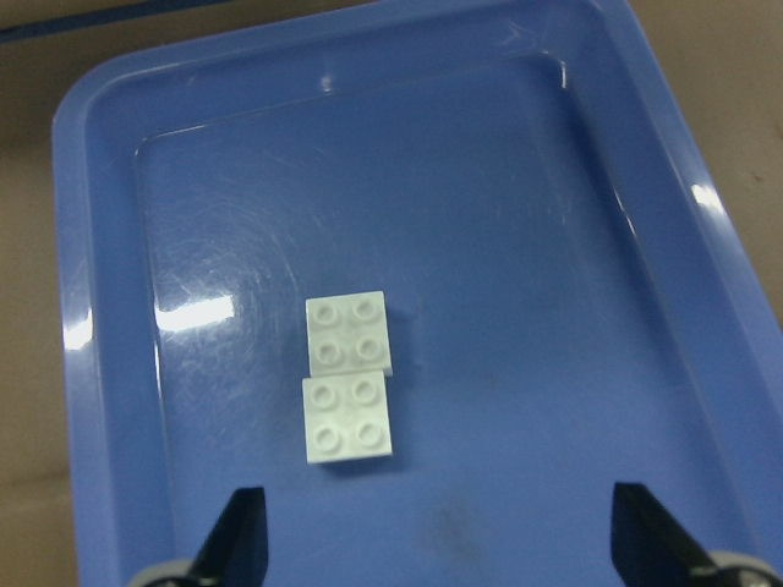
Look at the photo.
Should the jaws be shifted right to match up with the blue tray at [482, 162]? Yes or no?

Yes

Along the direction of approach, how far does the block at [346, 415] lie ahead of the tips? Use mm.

60 millimeters

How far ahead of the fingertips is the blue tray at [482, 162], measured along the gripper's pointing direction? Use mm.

126 millimeters

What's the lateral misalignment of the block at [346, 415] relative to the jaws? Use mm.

30 millimeters to the left

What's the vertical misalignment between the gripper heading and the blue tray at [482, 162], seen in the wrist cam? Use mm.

108 millimeters up

